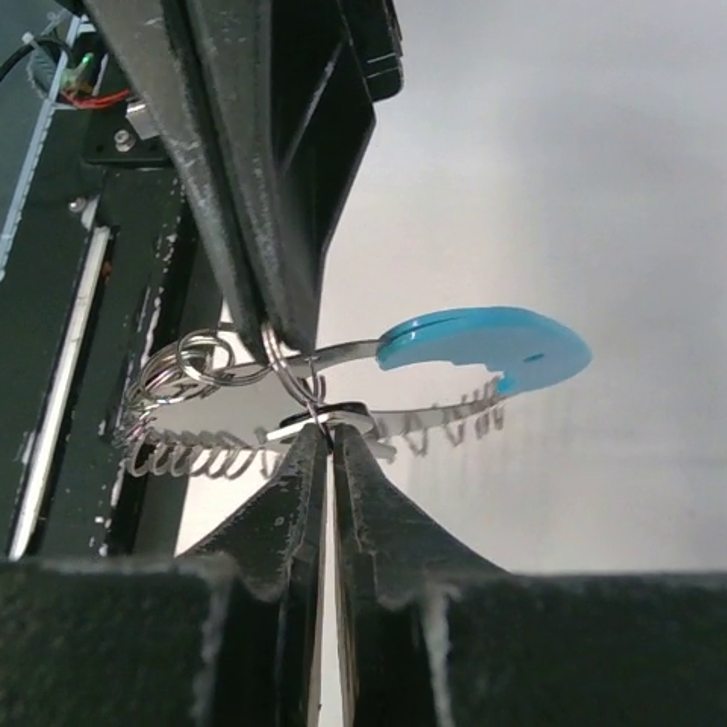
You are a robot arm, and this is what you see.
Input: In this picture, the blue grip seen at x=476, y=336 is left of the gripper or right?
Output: right
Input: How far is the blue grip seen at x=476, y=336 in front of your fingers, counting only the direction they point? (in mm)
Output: ~24 millimetres
